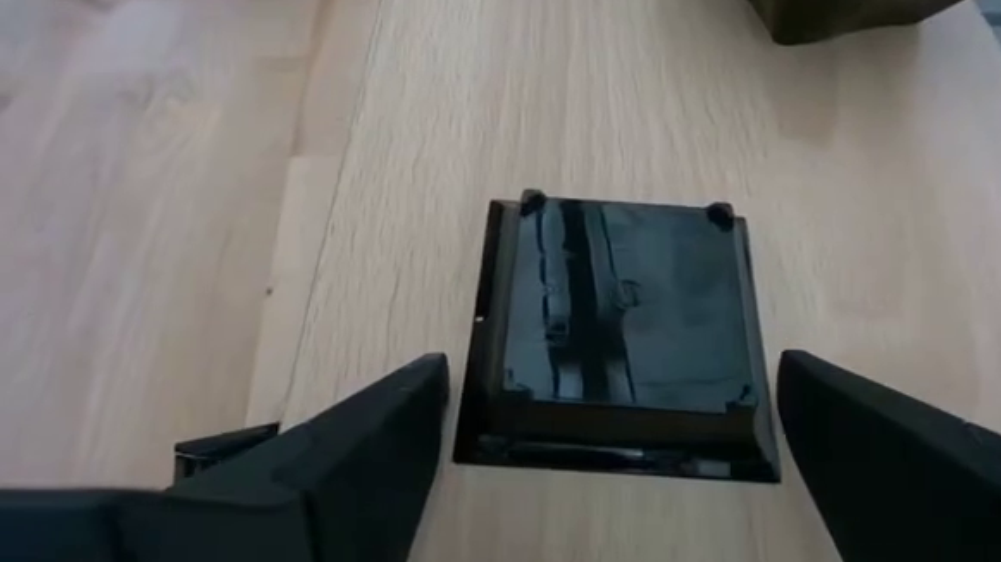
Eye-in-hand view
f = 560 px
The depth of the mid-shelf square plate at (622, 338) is 10.3 centimeters.
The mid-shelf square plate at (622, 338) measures 5.4 centimeters across.
